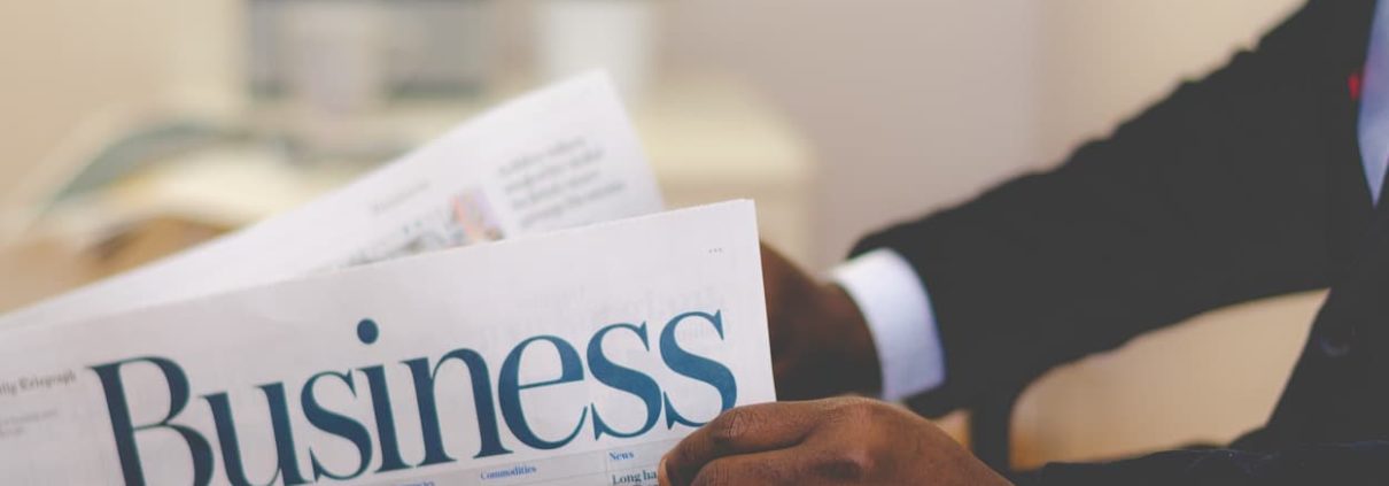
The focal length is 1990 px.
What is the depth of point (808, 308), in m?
1.019
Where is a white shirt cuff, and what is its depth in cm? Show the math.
Location: (897, 321)
Edges: (868, 253), (924, 392)
Size in the image = √((924 - 868)² + (392 - 253)²) = 150 px
Actual size ≈ 8.0 cm
Distance from the camera = focal length · actual size / size in the image = 1990 · 8.0 / 150 = 106.1 cm
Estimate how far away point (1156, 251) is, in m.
1.039
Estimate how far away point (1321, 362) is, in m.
0.889
